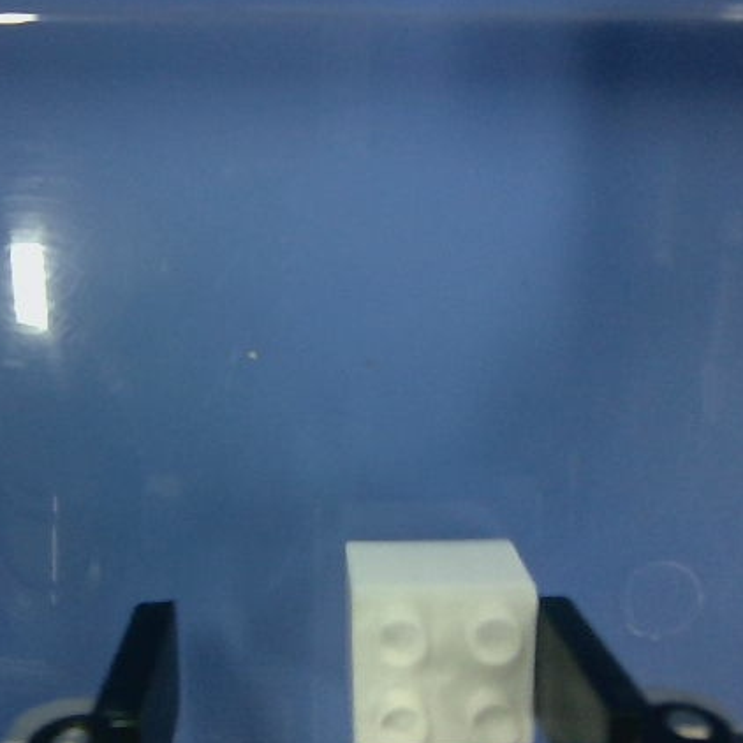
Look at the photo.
* **the block seen at 444,610 L/R:** right
* **up/down move to align with the block seen at 444,610 (tool frame) (millimetres; positive means down):** -14
